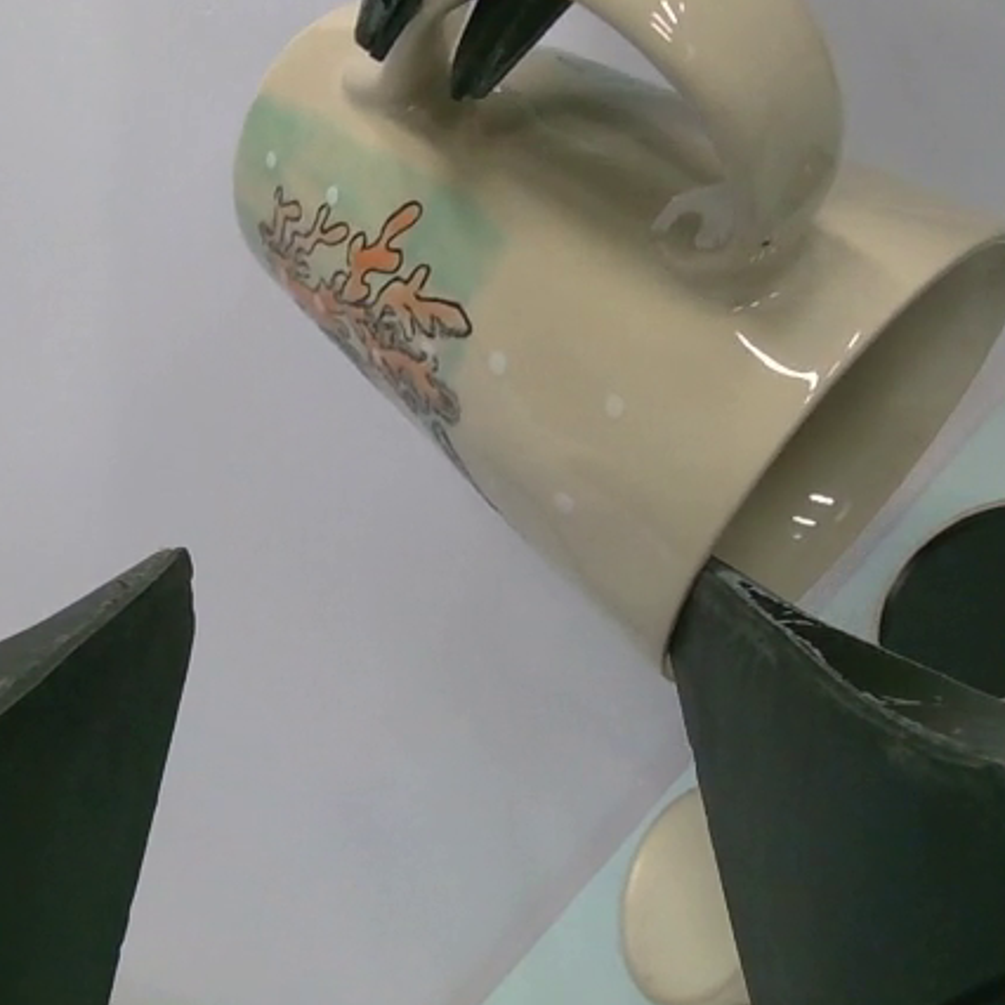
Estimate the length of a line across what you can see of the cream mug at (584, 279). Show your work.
Actual size ≈ 8.3 cm
Endpoints: (430, 430), (824, 47)
Size in pixels = √((824 - 430)² + (430 - 47)²) = 549 px
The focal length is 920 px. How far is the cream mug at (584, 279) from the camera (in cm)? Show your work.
Depth = focal length · actual size / size in pixels = 920 · 8.3 / 549 = 13.9 cm
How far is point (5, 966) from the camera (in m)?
0.085
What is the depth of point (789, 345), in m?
0.124
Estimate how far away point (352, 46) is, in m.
0.171
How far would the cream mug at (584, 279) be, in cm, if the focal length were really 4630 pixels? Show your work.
Depth = focal length · actual size / size in pixels = 4630 · 8.3 / 549 = 70.0 cm
